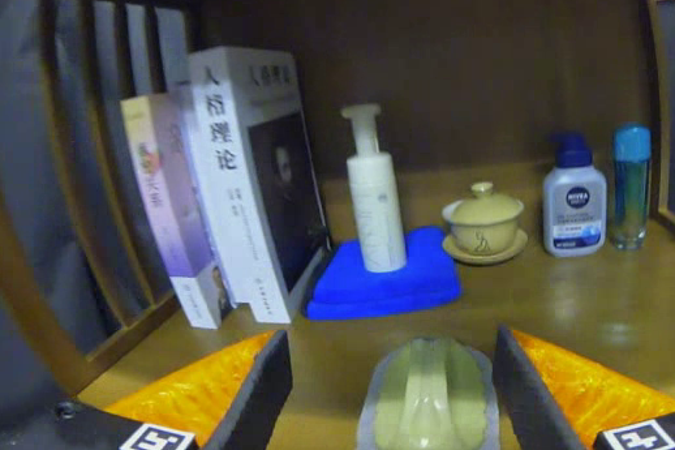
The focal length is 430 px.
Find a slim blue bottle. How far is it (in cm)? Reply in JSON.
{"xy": [631, 187], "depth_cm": 37.6}
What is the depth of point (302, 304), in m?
0.371
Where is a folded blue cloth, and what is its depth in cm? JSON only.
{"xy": [390, 287], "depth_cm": 35.4}
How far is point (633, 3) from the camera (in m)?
0.406
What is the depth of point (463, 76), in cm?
45.9
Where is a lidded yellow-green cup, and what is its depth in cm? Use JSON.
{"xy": [484, 215], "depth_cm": 39.8}
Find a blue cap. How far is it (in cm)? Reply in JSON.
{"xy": [574, 151], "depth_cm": 37.9}
